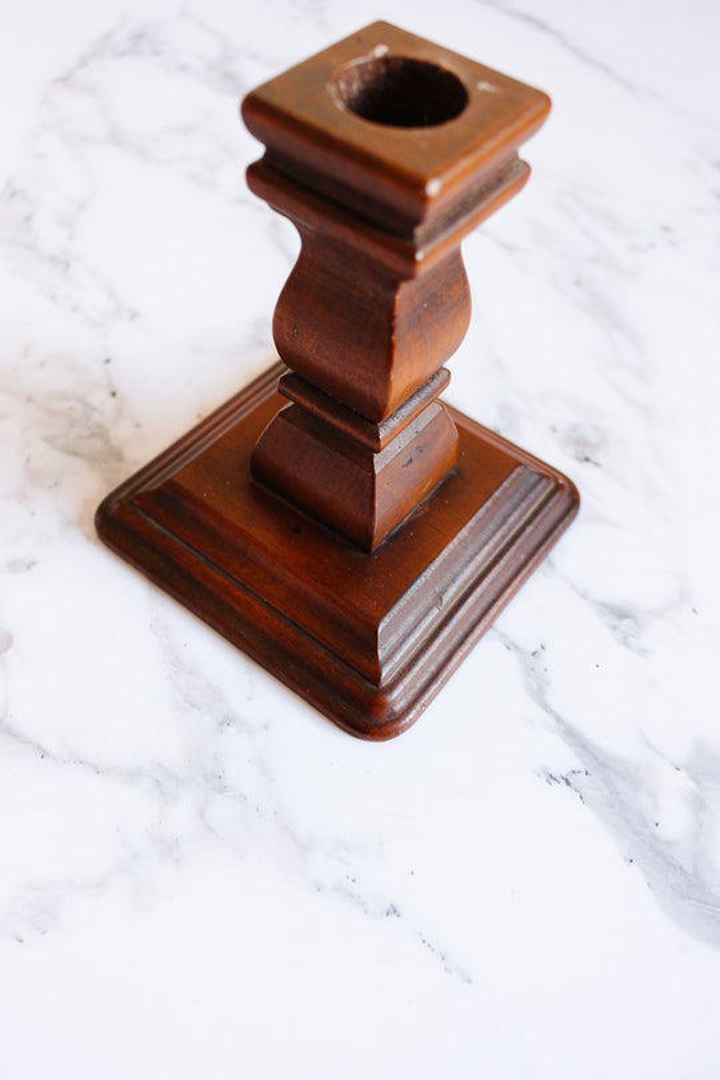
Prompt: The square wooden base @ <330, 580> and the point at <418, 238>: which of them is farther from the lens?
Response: the square wooden base @ <330, 580>

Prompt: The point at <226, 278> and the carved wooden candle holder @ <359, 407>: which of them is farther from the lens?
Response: the point at <226, 278>

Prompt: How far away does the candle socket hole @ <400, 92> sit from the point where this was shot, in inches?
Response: 12.9 in

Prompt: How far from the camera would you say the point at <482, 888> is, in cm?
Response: 33.5 cm

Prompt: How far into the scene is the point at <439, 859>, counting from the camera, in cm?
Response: 33.7 cm

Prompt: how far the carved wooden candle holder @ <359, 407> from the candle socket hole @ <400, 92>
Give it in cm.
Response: 6.7 cm

